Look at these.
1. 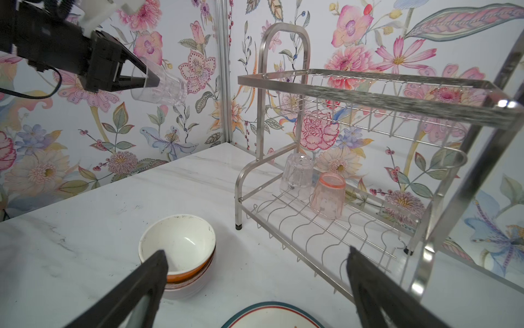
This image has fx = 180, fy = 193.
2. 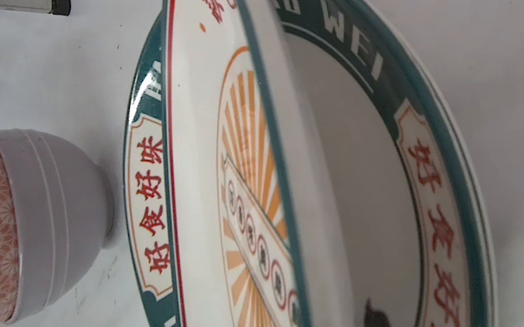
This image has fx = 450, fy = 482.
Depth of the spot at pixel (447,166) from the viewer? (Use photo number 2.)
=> 112 millimeters
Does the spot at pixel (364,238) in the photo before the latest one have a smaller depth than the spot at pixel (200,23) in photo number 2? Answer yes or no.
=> no
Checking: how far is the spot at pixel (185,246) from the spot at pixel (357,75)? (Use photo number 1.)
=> 479 millimeters
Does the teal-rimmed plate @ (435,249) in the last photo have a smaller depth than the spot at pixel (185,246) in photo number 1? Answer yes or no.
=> yes
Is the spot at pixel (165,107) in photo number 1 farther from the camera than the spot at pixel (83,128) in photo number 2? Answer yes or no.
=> yes
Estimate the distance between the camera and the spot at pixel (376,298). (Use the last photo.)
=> 158 millimeters
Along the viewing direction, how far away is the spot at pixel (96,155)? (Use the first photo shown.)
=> 604 millimeters
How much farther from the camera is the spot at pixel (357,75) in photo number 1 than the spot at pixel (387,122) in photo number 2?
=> 253 millimeters
